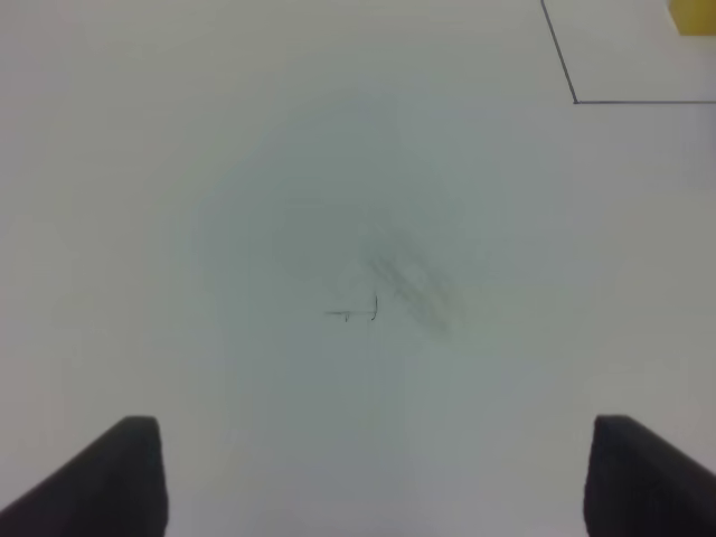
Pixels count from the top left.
Estimate how far from the lens the surface at [389, 378] is. Report lengths in meters.
Answer:
0.379 meters, roughly.
how far apart the surface at [652, 335] and the surface at [93, 191]
Report lengths in meters.
Answer:
Roughly 0.358 meters.
closer one? the surface at [93, 191] / the surface at [233, 454]
Answer:
That would be the surface at [233, 454].
The surface at [389, 378] from the surface at [233, 454], distance, in meters?
Answer:
It comes to 0.093 meters.
dist the surface at [124, 396] to the surface at [411, 432], in meters?
Answer:
That's roughly 0.155 meters.
How much distance separates the camera from the surface at [313, 330], in meters?
Answer:
Looks like 0.394 meters.
Depth of the surface at [411, 432] from the viewer, in meters?
Answer:
0.362 meters from the camera.
please estimate depth for the surface at [652, 335]
Report lengths in meters.
Answer:
Its depth is about 0.397 meters.
